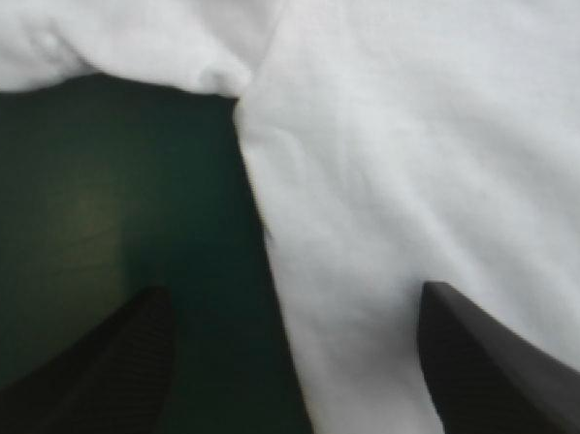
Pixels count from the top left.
pixel 407,426 observed depth - 13.2 cm
pixel 84,263 distance to camera - 12.7 cm
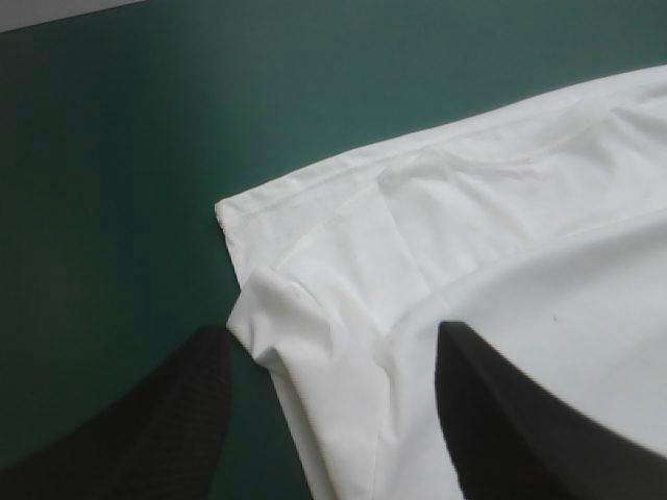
pixel 511,257 observed depth - 40.5 cm
pixel 272,177 distance to camera - 44.2 cm
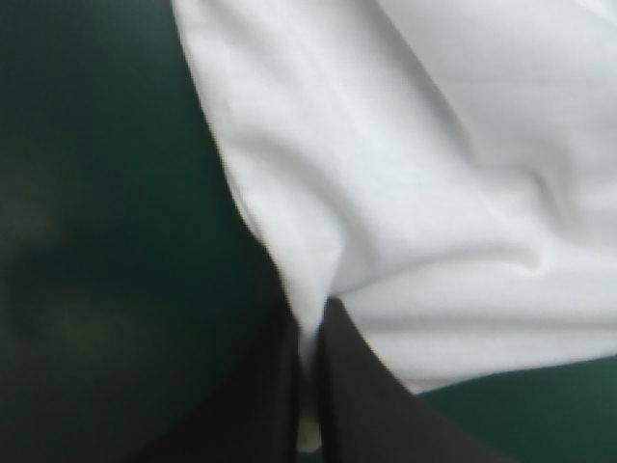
pixel 576,242 observed depth - 12.0 cm
pixel 613,89 distance to camera - 10.4 cm
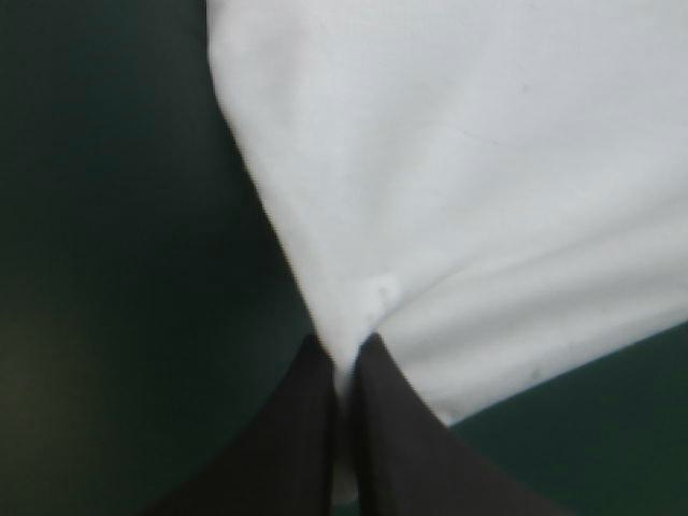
pixel 372,416 observed depth - 8.3 cm
pixel 402,407 distance to camera - 8.4 cm
